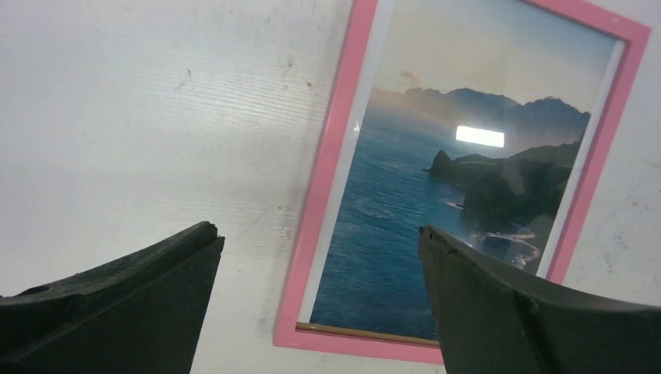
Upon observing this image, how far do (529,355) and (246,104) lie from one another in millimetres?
317

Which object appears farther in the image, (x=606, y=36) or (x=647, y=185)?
(x=647, y=185)

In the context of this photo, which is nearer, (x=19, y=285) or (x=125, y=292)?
(x=125, y=292)

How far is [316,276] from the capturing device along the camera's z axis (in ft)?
1.233

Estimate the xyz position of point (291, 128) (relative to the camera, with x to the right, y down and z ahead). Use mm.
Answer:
(-38, -65, 345)

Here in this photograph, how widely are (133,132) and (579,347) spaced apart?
36.1 centimetres

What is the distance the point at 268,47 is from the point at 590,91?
1.240 feet

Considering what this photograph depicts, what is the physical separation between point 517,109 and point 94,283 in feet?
1.396

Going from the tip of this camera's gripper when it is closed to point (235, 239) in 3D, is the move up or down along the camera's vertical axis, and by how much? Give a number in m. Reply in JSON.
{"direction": "down", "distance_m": 0.034}

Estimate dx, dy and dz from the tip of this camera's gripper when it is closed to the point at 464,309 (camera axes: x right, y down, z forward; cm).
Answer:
(4.5, 1.7, -5.2)

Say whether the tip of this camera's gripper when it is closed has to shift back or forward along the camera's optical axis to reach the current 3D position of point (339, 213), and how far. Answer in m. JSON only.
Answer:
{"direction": "forward", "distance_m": 0.217}

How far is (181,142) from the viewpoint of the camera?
33.0 centimetres

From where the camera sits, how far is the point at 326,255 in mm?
374

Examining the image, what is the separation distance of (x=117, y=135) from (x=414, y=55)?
308 mm

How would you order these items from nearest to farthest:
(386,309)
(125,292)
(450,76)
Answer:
(125,292) → (450,76) → (386,309)

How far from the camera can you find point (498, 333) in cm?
7.8

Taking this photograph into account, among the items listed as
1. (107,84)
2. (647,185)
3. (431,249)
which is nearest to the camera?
(431,249)

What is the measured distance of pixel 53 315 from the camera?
0.200ft

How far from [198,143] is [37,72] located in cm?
14.9

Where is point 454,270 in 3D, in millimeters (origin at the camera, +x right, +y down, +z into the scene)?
(39, 25, 105)

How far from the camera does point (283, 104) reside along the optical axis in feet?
1.116

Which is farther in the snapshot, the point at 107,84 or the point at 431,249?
the point at 107,84

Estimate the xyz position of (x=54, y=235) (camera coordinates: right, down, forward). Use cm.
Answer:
(-26.7, 4.3, 32.5)

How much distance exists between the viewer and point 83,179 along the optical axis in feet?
1.051

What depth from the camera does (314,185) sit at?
1.178 ft

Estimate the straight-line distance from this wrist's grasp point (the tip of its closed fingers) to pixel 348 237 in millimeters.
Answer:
229

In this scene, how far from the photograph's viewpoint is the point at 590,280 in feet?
1.467
